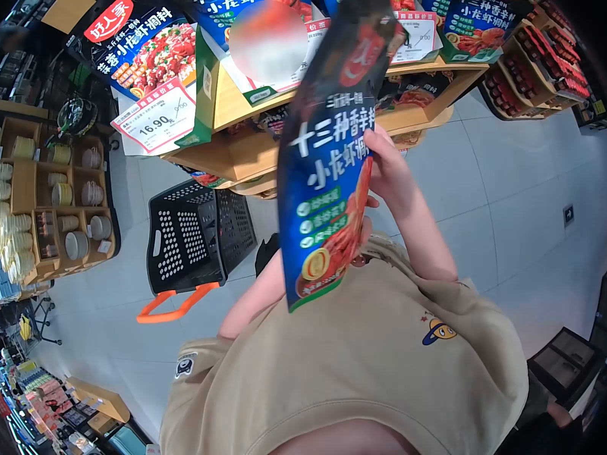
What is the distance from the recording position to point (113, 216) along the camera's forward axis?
1598mm

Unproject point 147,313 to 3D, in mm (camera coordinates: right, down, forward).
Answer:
(-549, 303, 647)

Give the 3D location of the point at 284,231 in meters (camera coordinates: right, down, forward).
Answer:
(-0.012, 0.003, 0.151)

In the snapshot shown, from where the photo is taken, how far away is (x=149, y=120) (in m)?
0.285

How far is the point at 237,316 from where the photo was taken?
0.345 metres

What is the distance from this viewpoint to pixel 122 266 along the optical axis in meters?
1.564

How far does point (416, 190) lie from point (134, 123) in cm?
42.8

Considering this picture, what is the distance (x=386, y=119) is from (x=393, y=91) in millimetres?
187

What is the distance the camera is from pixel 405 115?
2.189 ft

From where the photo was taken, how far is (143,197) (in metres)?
1.600

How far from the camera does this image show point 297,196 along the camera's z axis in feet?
0.479

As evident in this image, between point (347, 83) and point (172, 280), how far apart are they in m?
1.139

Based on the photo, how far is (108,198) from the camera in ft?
5.318

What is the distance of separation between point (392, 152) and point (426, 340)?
0.185 metres

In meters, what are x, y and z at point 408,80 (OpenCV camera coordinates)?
(0.294, -0.402, 0.496)

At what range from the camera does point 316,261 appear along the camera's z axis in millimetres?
187
